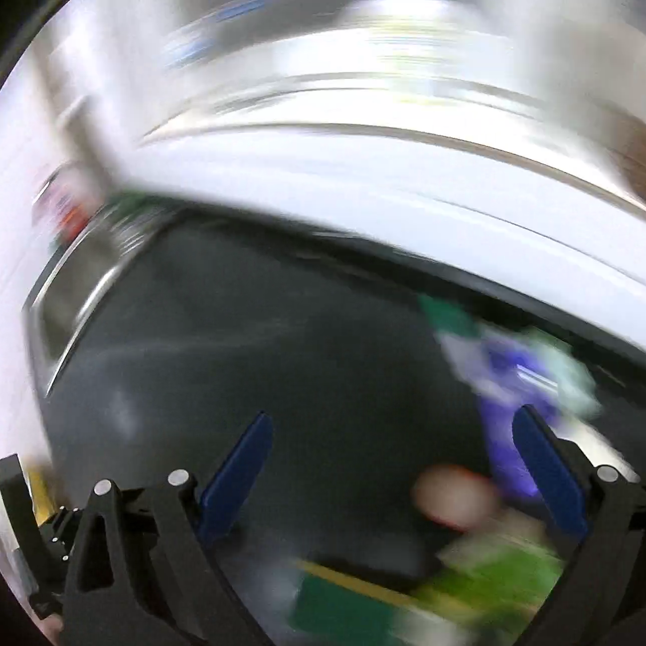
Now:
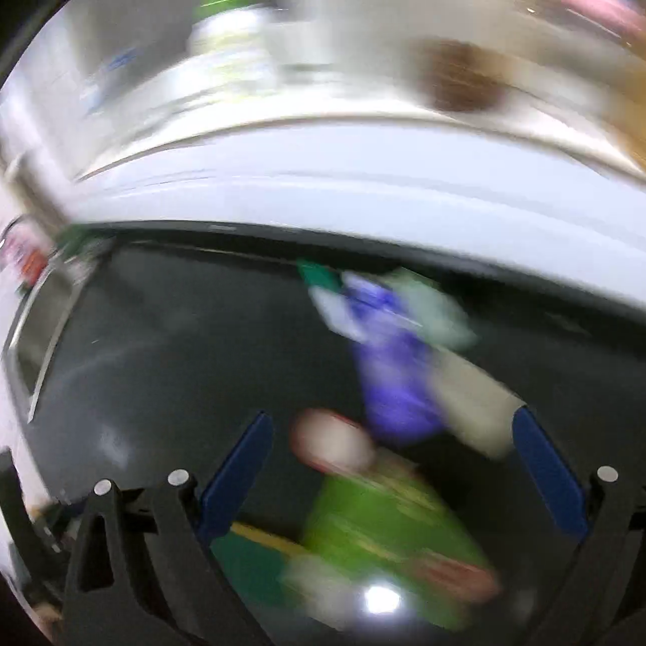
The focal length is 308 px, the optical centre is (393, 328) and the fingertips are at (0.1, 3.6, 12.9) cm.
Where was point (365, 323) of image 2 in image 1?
[500, 378]
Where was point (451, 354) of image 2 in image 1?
[579, 422]
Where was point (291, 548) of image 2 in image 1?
[396, 598]
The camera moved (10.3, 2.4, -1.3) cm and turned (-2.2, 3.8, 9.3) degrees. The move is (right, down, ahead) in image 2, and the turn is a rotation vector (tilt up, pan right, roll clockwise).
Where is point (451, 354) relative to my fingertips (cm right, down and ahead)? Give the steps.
Match in image 1: (579, 422)
Lens distortion: too large to triangulate
Depth ≈ 22.8 cm
Right of the camera = (x − centre x) × depth ÷ focal length = (451 − 393) × 22.8 ÷ 308 = 4.3 cm
Down from the camera = (y − centre y) × depth ÷ focal length = (354 − 328) × 22.8 ÷ 308 = 1.9 cm
From the fingertips = (right, down, depth) − fingertips = (4.3, 1.9, 22.8) − (0.1, 3.6, 12.9) = (4.2, -1.7, 9.9) cm
Between the fingers? no
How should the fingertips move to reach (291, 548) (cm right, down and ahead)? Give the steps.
Match in image 1: (396, 598)
Lens distortion: too large to triangulate
Depth ≈ 18.4 cm
Right of the camera ≈ -7.9 cm
Down from the camera ≈ 17.0 cm
From the fingertips = (right, down, depth) − fingertips = (-7.9, 17.0, 18.4) − (0.1, 3.6, 12.9) = (-8.0, 13.4, 5.5) cm
Between the fingers? no
